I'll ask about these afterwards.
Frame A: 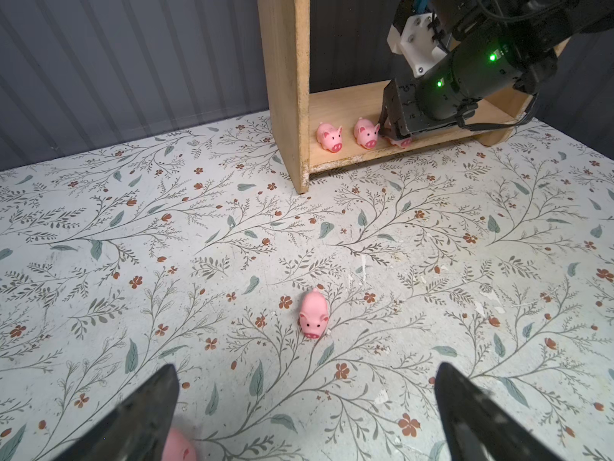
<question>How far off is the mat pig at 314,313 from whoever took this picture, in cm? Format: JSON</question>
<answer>{"result_cm": 28.5}</answer>
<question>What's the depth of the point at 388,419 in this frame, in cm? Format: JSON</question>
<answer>{"result_cm": 24.9}</answer>
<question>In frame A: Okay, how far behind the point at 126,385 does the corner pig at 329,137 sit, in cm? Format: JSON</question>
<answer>{"result_cm": 10.9}</answer>
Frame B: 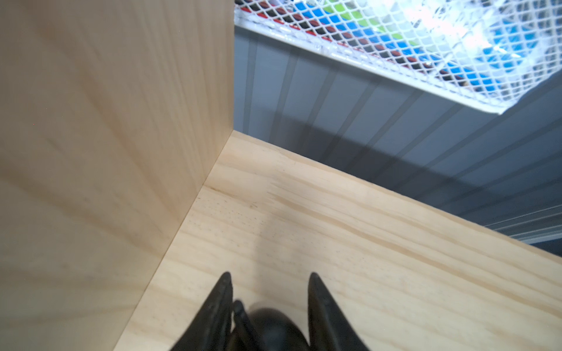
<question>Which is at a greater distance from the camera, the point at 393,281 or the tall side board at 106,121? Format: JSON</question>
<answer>{"result": "point at 393,281"}</answer>
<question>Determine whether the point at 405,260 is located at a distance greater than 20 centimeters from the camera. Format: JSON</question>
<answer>{"result": false}</answer>
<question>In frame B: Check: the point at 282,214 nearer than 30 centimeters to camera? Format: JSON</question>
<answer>{"result": true}</answer>
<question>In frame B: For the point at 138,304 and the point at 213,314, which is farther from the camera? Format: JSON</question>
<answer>{"result": "point at 138,304"}</answer>
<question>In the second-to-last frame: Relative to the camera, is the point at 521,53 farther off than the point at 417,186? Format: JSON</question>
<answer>{"result": false}</answer>
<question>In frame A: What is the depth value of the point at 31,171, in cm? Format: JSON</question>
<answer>{"result_cm": 47.1}</answer>
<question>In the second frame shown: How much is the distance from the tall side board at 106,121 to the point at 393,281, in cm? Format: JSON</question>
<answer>{"result_cm": 16.9}</answer>
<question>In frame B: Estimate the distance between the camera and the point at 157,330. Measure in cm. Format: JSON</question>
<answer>{"result_cm": 10.0}</answer>
